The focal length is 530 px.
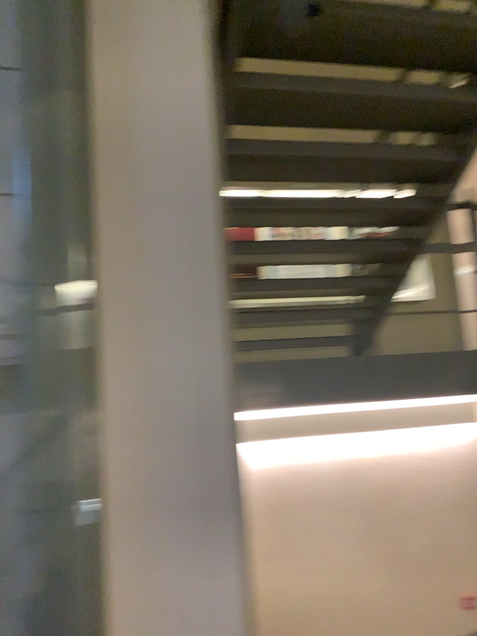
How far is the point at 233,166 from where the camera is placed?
2.68 metres

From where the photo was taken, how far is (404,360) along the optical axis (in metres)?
4.23

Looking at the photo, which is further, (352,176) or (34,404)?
(352,176)

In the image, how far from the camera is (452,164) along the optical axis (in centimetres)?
299

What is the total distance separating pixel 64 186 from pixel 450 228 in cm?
353

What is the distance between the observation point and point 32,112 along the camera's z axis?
1503 mm

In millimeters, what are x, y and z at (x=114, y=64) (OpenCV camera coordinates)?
(-348, -697, 1499)

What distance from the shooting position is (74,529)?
129 centimetres

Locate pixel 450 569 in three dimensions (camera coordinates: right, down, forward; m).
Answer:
(1.69, 2.05, 4.21)

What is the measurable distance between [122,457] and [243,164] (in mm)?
1753

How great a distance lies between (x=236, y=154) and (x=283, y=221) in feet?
1.89

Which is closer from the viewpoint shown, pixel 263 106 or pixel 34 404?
pixel 34 404

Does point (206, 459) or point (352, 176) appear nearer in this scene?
point (206, 459)

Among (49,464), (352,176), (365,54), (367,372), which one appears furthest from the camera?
(367,372)

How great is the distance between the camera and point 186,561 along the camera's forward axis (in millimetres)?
1390

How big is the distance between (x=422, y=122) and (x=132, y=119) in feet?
5.75

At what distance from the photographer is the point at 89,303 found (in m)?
1.38

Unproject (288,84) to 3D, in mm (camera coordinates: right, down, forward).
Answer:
(230, -1027, 2402)

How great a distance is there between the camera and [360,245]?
10.5 feet

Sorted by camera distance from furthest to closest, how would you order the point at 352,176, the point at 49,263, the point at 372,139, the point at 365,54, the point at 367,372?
the point at 367,372 → the point at 352,176 → the point at 372,139 → the point at 365,54 → the point at 49,263

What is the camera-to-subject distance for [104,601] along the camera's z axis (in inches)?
48.4

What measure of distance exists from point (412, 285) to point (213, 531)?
8.66 ft

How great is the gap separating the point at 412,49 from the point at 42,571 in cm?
245
